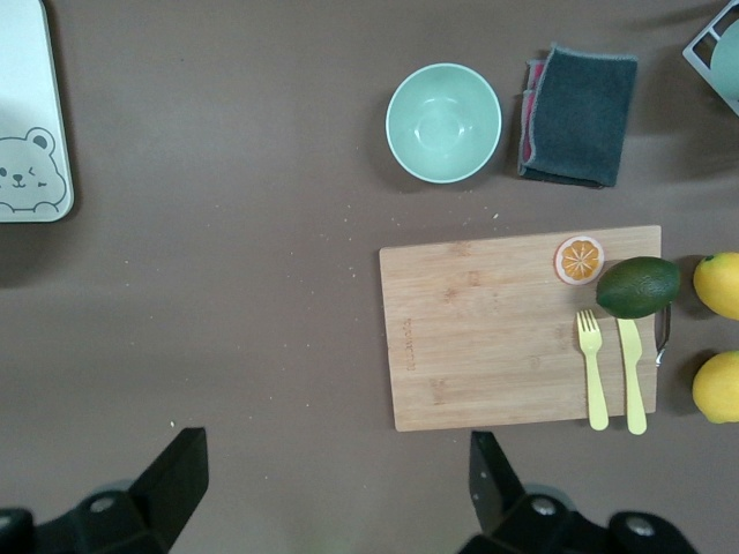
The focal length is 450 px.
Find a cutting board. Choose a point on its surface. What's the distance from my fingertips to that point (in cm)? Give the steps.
Where the fingertips would meet: pixel (343, 441), depth: about 16.4 cm
Cutting board: pixel (520, 330), depth: about 54.3 cm
Forward = object depth - fingertip depth = 54.3 - 16.4 = 37.9 cm
Right of the fingertips: about 19.0 cm
Down from the fingertips: about 0.3 cm
Total distance = sqrt(forward^2 + right^2 + down^2) = sqrt(37.9^2 + 19.0^2 + 0.3^2) = 42.4 cm
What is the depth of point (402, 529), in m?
0.62
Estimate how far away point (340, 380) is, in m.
0.58
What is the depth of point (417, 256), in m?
0.53
